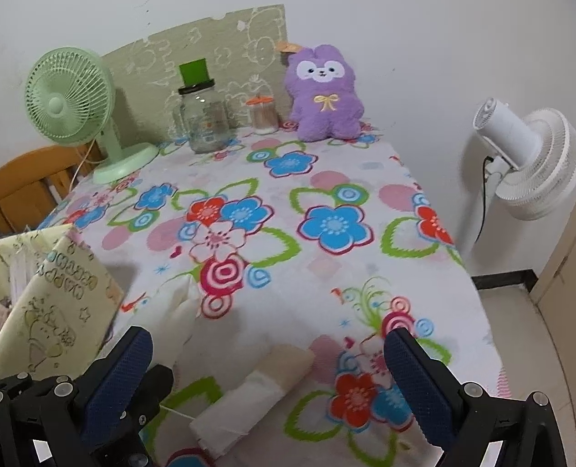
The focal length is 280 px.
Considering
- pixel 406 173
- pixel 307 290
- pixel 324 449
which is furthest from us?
pixel 406 173

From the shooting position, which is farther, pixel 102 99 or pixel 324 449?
pixel 102 99

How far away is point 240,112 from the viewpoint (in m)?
0.609

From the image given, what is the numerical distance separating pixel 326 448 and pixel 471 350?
0.129m

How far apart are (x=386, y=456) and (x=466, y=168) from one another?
2.526 ft

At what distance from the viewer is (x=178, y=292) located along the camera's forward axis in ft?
0.478

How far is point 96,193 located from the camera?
1.568ft

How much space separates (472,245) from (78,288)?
32.72 inches

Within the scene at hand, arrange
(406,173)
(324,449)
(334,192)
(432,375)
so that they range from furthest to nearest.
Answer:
1. (406,173)
2. (334,192)
3. (324,449)
4. (432,375)

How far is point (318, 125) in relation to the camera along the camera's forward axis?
475 mm

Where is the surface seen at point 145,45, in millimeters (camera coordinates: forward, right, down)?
(484, -321, -450)

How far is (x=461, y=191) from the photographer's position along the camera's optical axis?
0.709m

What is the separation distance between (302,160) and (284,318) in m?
0.290

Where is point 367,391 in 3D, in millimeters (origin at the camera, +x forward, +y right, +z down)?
(161, 55, 105)

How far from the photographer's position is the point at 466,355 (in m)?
0.166

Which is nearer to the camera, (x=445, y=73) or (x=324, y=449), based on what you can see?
(x=324, y=449)

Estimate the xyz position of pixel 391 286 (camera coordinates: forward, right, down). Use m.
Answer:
(0.229, 0.090, 0.045)

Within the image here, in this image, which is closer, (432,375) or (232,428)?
(432,375)

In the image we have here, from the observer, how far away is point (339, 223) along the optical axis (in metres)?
0.302

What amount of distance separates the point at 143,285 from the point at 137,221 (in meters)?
0.139

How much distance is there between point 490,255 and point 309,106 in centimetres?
91.5

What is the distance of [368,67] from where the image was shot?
1.741 ft

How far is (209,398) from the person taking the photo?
16.7cm
